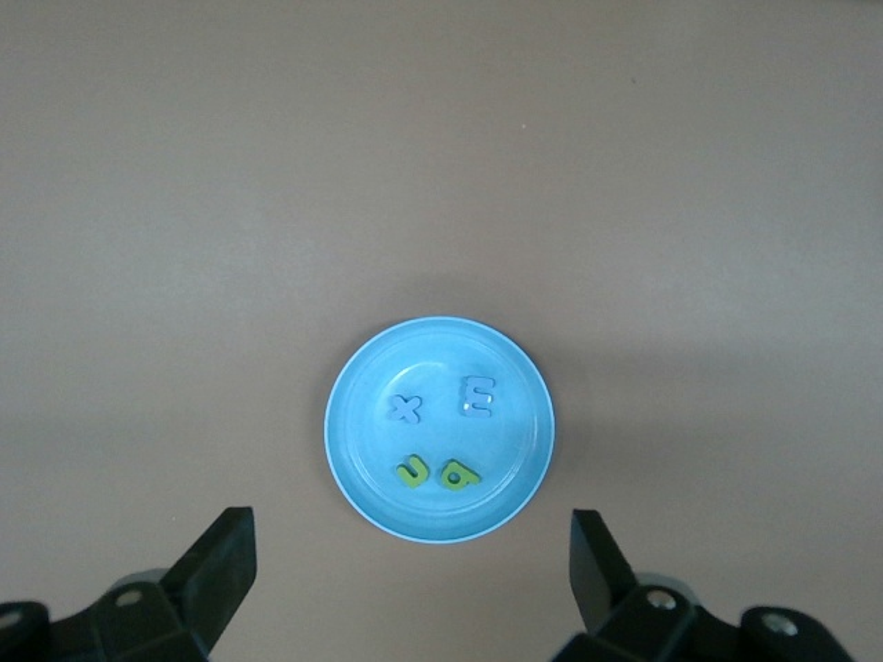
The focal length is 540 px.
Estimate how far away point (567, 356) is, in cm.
49.4
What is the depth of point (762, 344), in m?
0.503
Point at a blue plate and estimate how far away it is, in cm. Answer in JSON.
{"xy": [439, 417], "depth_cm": 48.5}
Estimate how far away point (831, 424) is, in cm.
51.2
